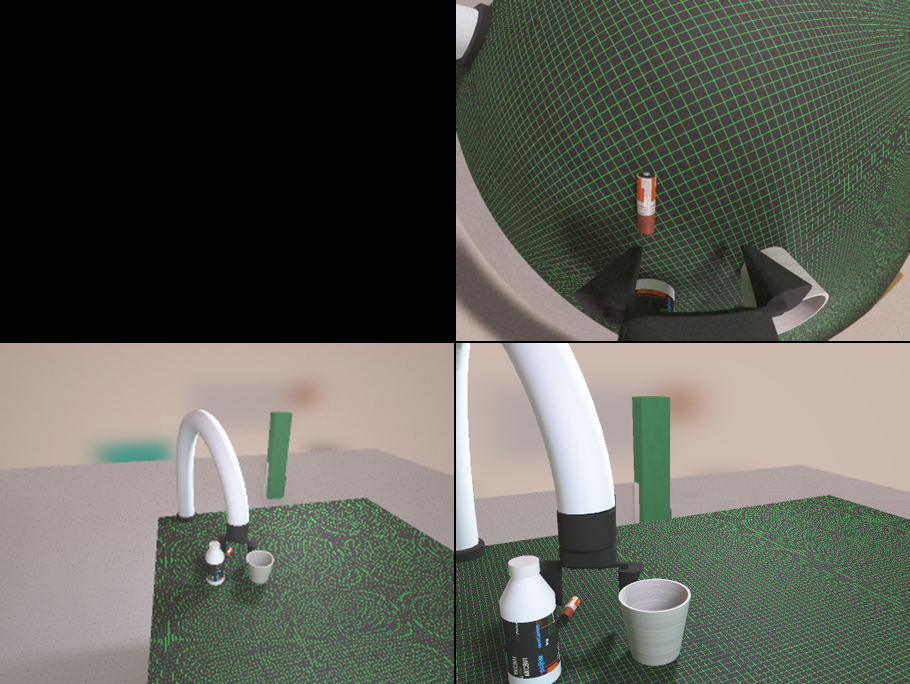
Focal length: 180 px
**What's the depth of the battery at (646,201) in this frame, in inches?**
I'd estimate 5.1 in.

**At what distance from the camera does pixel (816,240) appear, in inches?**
Around 6.5 in.

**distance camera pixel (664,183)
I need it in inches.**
It's about 5.5 in away.

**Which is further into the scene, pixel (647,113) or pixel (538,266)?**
Pixel (538,266) is more distant.

